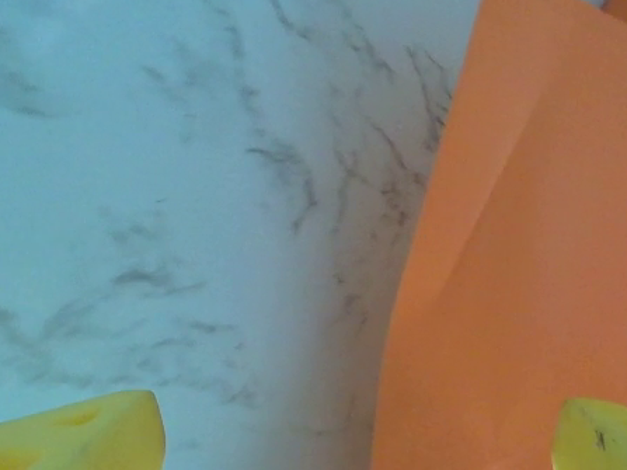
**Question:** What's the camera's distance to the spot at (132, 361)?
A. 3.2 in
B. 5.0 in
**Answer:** B

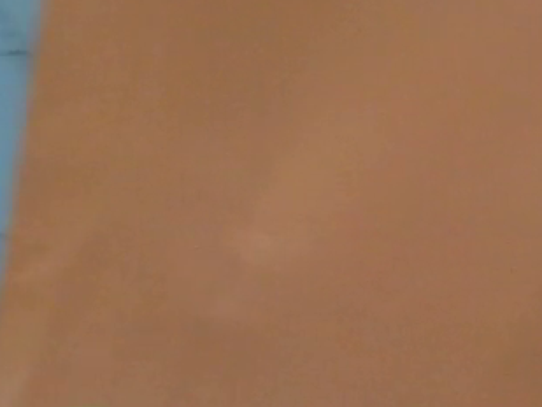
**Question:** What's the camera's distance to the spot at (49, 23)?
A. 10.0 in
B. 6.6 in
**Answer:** B

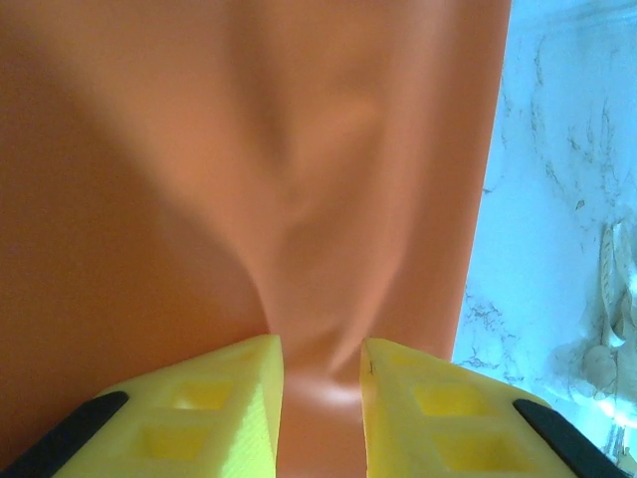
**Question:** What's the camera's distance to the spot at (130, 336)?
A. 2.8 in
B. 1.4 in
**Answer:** A

